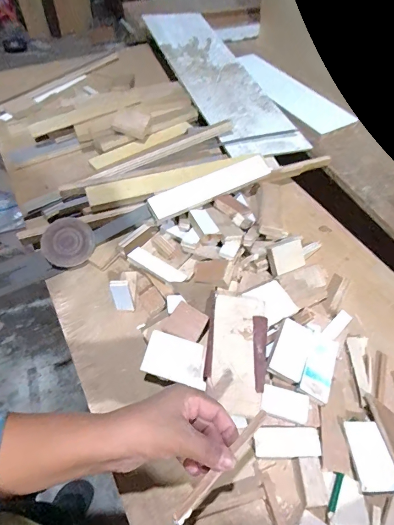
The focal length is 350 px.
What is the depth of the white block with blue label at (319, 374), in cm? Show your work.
Endpoints: (326, 338), (313, 398)
True span ≈ 8.3 cm
Apparent span = √((326 − 313)² + (398 − 338)²) = 61 px
Depth = focal length × true span ÷ apparent span = 350 × 8.3 ÷ 61 = 47.6 cm
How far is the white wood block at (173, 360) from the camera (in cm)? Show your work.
Endpoints: (141, 363), (206, 385)
True span ≈ 9.1 cm
Apparent span = √((206 − 141)² + (385 − 363)²) = 69 px
Depth = focal length × true span ÷ apparent span = 350 × 9.1 ÷ 69 = 46.2 cm
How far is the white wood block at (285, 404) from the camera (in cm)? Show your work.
Endpoints: (261, 397), (308, 411)
True span ≈ 6.2 cm
Apparent span = √((308 − 261)² + (411 − 397)²) = 49 px
Depth = focal length × true span ÷ apparent span = 350 × 6.2 ÷ 49 = 44.3 cm
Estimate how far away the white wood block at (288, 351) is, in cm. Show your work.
Endpoints: (300, 324), (281, 379)
True span ≈ 7.9 cm
Apparent span = √((300 − 281)² + (379 − 324)²) = 58 px
Depth = focal length × true span ÷ apparent span = 350 × 7.9 ÷ 58 = 47.7 cm
